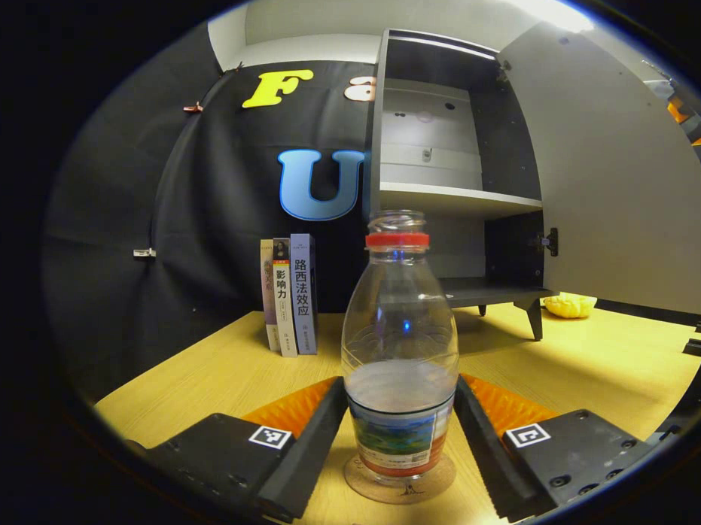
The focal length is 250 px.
How far is the point at 318,95 to the point at 270,148? Roughly is fine. Answer in a sentence. -> The real-world distance between the point at 318,95 and the point at 270,148 is approximately 36 cm.
Between the point at 456,93 and the point at 537,217, what's closest to the camera? Answer in a sentence. -> Comparing the point at 456,93 with the point at 537,217, the nearer to the camera is the point at 537,217.
How much farther away does the point at 351,226 sit than the point at 489,402? Roughly is fine. Answer in a sentence. -> In this image, the point at 351,226 is behind the point at 489,402 by roughly 71 cm.
Estimate how far the point at 489,402 lies from the point at 456,93 in the physical scene. Roughly is fine. Reply in plain English. -> Straight-line distance, the point at 456,93 to the point at 489,402: 101 cm.
